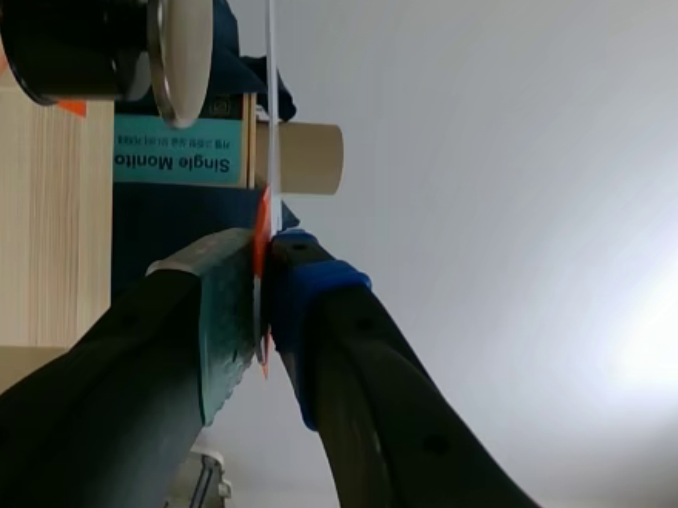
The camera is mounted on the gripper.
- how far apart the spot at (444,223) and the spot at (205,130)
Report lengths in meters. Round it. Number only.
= 0.78
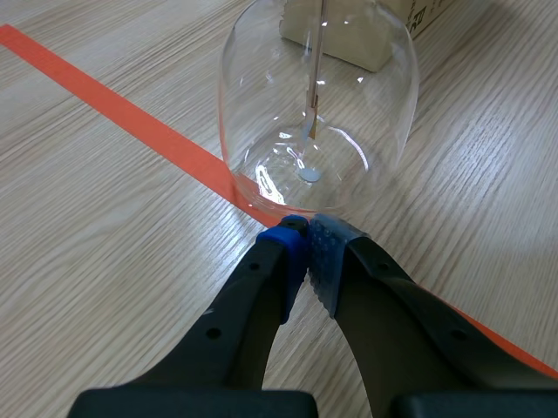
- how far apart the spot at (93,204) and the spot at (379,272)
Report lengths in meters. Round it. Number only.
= 0.17
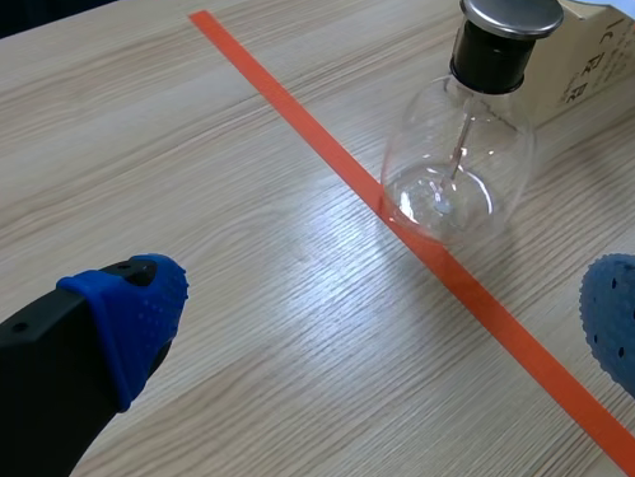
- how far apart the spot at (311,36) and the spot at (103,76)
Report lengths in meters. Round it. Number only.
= 0.18
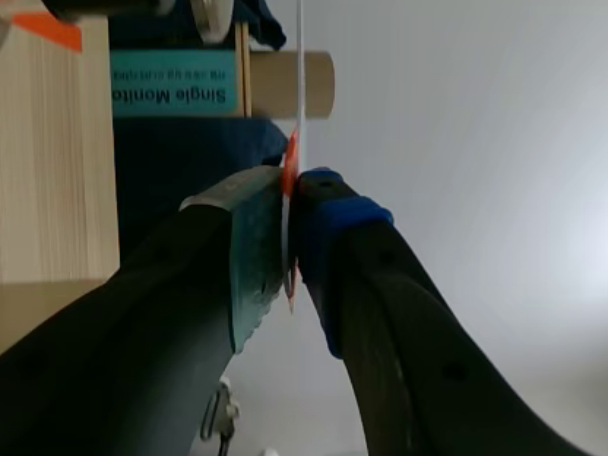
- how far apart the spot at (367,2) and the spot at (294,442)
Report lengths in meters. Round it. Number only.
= 1.89
